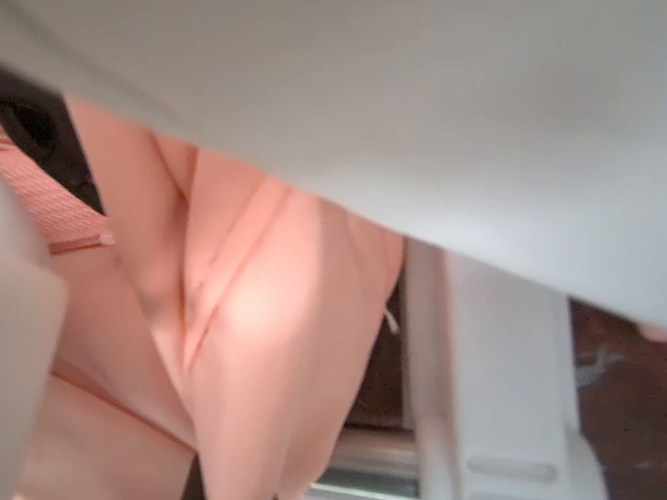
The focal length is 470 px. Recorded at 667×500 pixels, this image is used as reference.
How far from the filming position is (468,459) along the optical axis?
0.101 meters

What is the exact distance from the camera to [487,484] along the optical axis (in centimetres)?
10.1

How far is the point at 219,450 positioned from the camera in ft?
0.261

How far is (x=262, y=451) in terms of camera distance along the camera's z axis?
8.0cm

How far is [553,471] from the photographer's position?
0.100 m

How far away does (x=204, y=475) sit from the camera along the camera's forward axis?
0.259 feet

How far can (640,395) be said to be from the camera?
0.464 feet
